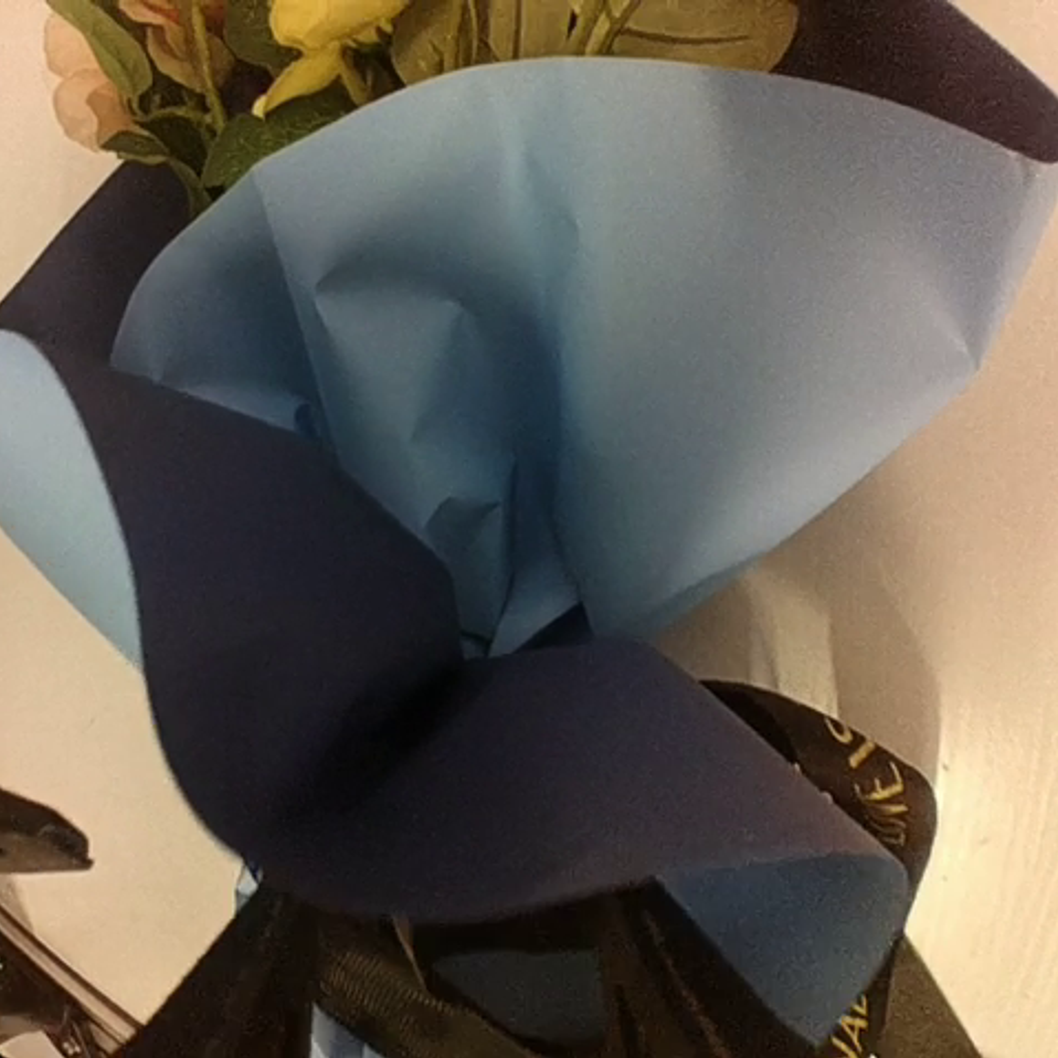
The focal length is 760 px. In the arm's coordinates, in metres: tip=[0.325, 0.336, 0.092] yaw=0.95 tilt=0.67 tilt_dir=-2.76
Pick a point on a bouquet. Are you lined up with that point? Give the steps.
Bouquet: at (385, 442)
Spot straight below the gripper: (685, 706)
Offset right in the image: about -0.036 m
Offset up in the image: about 0.062 m
Image right, in the arm's axes = (cos(yaw), sin(yaw)) = (cos(0.95), sin(0.95)) = (0.582, 0.813)
Image up, in the arm's axes = (-sin(yaw), cos(yaw)) = (-0.813, 0.582)
Move = offset right * image right + offset up * image up = -0.036 * (0.582, 0.813) + 0.062 * (-0.813, 0.582) = (-0.071, 0.007) m
Goal = tip + move = (0.325, 0.336) + (-0.071, 0.007) = (0.254, 0.343) m
Length of the move = sqrt((-0.071)^2 + 0.007^2) = 0.071 m
Lined up (within 0.02 m)? 0.071 >= 0.02, so no
